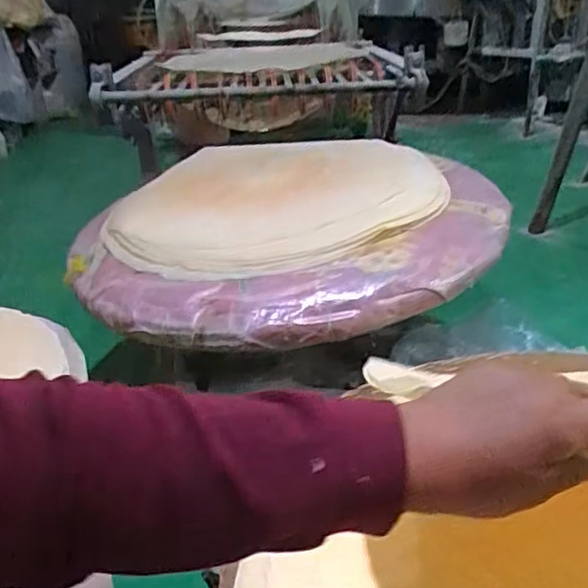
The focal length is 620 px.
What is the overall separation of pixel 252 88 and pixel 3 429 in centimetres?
128.8

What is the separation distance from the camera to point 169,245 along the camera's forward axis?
3.450 ft

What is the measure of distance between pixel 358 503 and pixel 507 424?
0.09 meters

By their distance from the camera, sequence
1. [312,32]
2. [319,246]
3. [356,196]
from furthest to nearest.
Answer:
[312,32], [356,196], [319,246]

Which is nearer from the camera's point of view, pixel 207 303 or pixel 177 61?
pixel 207 303

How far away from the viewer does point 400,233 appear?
0.98 meters

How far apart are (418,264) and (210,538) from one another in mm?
668

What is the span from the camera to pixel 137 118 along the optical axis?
1.67m

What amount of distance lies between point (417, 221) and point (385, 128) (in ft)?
2.19

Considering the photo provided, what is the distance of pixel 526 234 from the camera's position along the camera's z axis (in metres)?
2.22

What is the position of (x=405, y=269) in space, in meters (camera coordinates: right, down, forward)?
(0.163, -0.036, 0.908)

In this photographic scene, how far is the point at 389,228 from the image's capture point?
98.0cm

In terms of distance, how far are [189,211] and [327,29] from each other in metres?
1.69

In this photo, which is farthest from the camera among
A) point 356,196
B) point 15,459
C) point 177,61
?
point 177,61

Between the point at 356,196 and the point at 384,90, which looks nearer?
the point at 356,196

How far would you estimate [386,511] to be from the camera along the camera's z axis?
320 mm

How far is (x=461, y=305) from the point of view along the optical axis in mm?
1567

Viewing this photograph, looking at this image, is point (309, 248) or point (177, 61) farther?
point (177, 61)

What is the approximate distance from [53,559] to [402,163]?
1.03 metres

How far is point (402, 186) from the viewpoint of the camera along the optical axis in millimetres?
1070

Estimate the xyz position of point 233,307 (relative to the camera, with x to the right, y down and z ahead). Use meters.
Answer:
(-0.088, 0.020, 0.898)

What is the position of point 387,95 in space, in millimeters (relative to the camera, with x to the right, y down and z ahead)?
(221, -470, 1464)

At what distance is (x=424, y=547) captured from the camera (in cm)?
55.4
